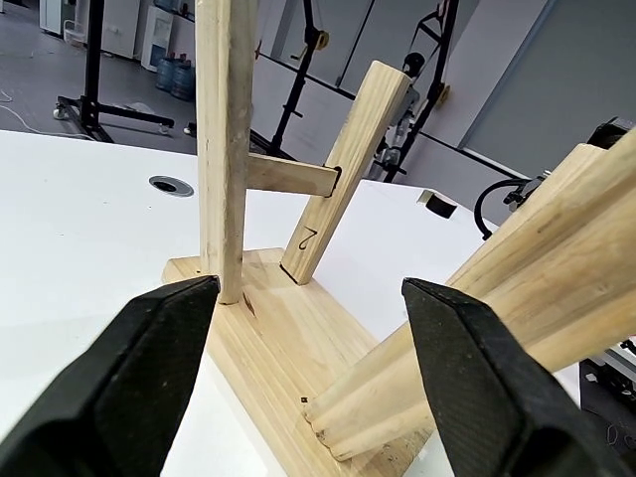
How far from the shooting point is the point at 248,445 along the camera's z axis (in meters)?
0.192

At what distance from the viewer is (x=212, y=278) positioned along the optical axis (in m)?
0.098

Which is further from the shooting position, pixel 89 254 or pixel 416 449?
pixel 89 254

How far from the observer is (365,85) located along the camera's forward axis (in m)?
0.241

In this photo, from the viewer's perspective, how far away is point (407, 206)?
3.153ft

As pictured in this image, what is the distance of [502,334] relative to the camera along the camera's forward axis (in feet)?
0.206

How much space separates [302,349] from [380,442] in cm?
9.9

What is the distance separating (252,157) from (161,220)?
0.210 m

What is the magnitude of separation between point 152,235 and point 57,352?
0.524 ft

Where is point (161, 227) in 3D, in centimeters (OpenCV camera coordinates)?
(-17.8, -3.8, 34.4)

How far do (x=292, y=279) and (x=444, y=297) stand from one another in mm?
253

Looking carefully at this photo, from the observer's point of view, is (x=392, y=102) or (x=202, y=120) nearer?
(x=202, y=120)

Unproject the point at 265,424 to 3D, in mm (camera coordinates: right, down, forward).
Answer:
(-32, 103, 189)

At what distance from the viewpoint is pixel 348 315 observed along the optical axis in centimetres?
31.1

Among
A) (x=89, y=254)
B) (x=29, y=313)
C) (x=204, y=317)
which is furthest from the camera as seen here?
(x=89, y=254)

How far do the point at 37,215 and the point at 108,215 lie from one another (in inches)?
2.29

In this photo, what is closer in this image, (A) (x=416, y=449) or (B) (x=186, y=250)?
(A) (x=416, y=449)

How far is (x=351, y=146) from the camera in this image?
25.7 cm

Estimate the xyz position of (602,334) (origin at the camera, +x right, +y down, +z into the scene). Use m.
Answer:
(0.095, 0.025, 0.100)

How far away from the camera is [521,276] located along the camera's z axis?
106 millimetres

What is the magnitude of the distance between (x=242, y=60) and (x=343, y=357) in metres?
0.218

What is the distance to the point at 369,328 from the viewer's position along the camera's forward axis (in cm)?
35.3

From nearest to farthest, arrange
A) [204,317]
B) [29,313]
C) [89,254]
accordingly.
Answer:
[204,317]
[29,313]
[89,254]
